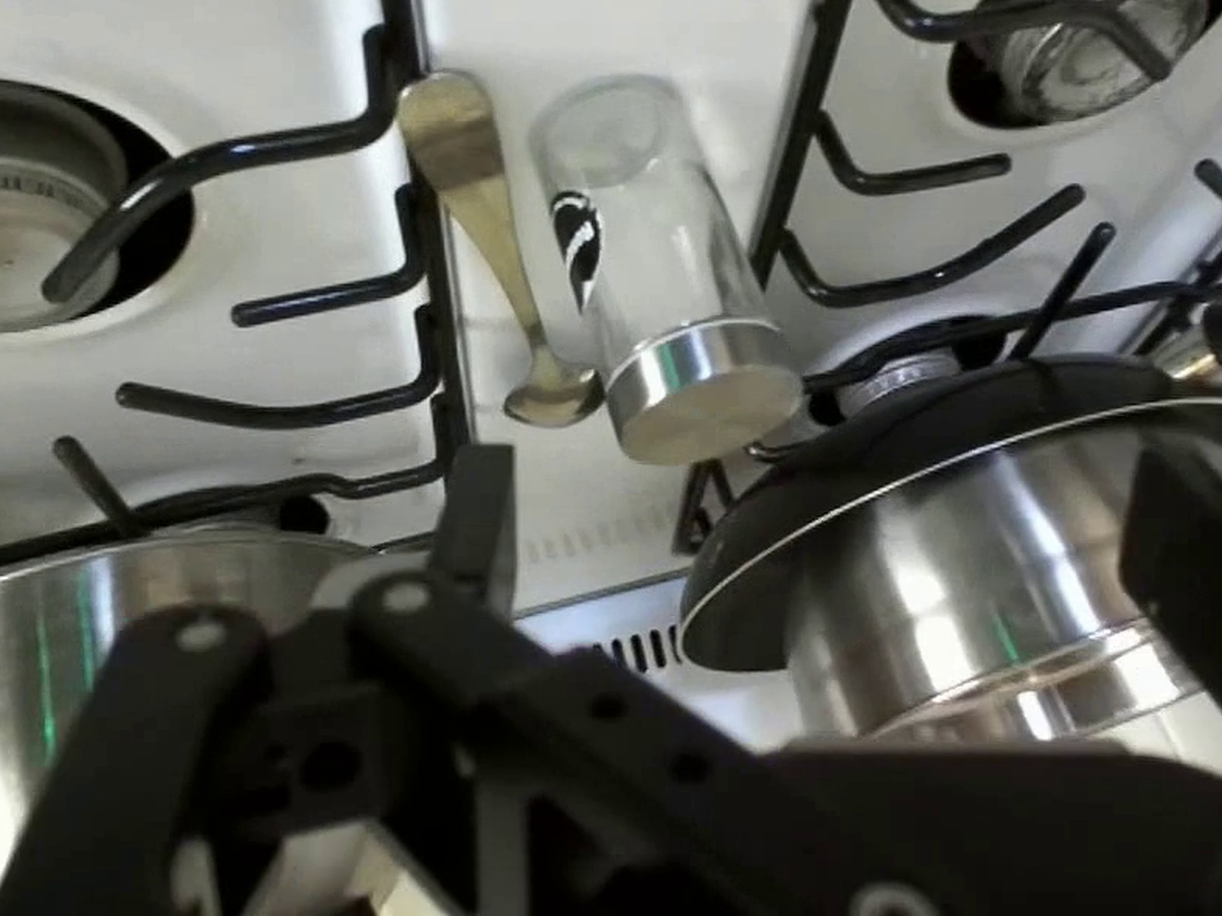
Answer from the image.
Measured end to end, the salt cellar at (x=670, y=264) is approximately 10 centimeters.
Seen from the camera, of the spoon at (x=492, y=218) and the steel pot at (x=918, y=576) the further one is the steel pot.
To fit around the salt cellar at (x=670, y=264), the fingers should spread 4 centimeters.
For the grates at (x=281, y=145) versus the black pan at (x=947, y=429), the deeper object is the black pan.
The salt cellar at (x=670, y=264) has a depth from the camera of 28 centimeters.
